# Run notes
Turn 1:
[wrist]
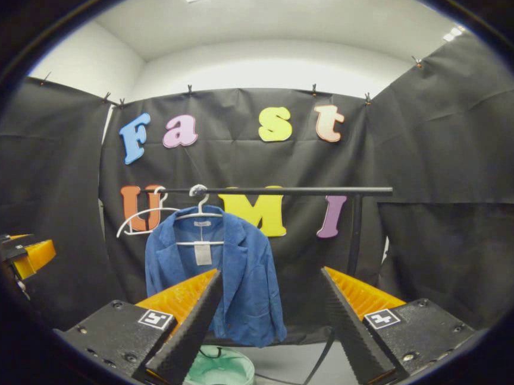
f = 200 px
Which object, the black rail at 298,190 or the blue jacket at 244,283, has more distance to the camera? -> The blue jacket.
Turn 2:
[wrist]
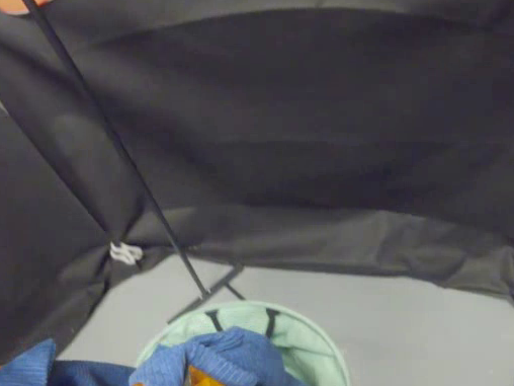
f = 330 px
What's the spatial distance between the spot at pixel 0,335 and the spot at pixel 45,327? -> Around 0.189 meters.
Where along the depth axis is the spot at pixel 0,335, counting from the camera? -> Around 0.792 meters.
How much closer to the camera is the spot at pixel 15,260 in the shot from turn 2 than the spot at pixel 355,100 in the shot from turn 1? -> 0.216 meters.
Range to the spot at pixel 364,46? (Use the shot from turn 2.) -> Around 0.510 meters.
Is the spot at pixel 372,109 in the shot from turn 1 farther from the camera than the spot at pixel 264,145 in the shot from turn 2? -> Yes.
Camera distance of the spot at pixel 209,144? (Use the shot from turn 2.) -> Around 0.746 meters.
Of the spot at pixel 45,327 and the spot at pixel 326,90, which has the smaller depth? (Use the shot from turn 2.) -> The spot at pixel 326,90.
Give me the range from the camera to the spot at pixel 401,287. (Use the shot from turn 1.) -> Around 0.708 meters.
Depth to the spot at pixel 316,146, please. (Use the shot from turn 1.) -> Around 1.067 meters.
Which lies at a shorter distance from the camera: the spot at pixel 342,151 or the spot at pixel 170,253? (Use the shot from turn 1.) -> The spot at pixel 170,253.
